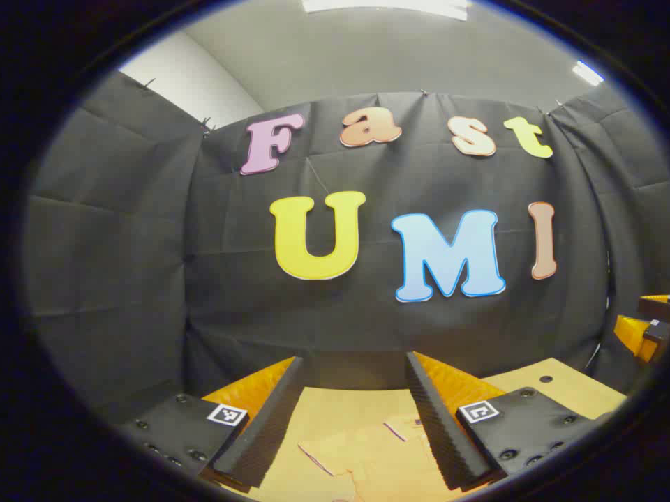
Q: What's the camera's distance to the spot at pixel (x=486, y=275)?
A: 67.2 centimetres
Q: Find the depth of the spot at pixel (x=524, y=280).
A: 63.2 centimetres
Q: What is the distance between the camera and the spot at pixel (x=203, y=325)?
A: 86.4 centimetres
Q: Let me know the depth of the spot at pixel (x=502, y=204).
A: 69.3 centimetres
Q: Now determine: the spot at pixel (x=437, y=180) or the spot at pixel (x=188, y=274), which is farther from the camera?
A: The spot at pixel (x=188, y=274)
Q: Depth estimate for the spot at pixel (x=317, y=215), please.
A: 86.8 centimetres
